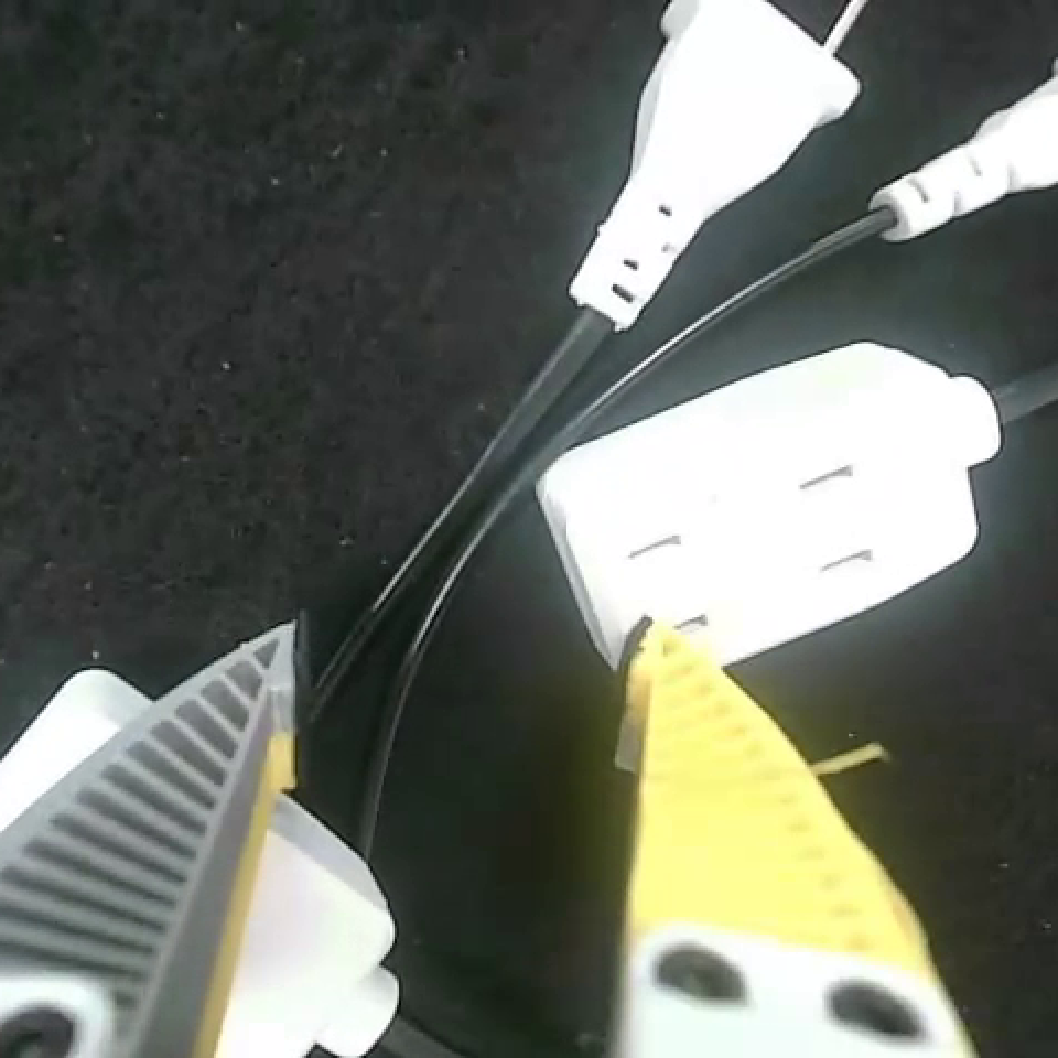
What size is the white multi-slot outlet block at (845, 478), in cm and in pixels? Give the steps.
True span ≈ 5.6 cm
Edge pixels: (572, 586), (996, 419)
Span in the image = sqrt((996 - 572)^2 + (586 - 419)^2) = 456 px
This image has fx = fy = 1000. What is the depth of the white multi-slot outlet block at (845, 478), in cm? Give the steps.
Distance = focal length * true span / span in the image = 1000 * 5.6 / 456 = 12.3 cm
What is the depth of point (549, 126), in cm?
12.3
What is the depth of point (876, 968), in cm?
7.4
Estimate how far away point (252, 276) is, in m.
0.122
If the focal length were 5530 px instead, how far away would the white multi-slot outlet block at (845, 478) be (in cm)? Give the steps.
Distance = focal length * true span / span in the image = 5530 * 5.6 / 456 = 67.9 cm
